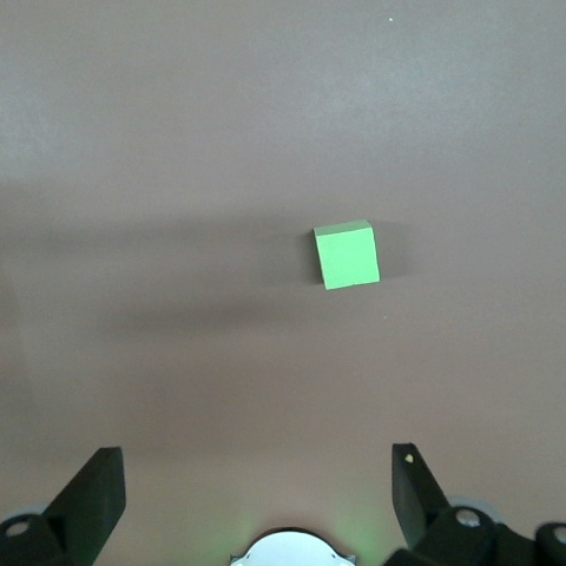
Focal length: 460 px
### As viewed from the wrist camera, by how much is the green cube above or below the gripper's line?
2.2 in up

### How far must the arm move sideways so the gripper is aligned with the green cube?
2.9 in right

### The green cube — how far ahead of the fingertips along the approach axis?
12.9 in

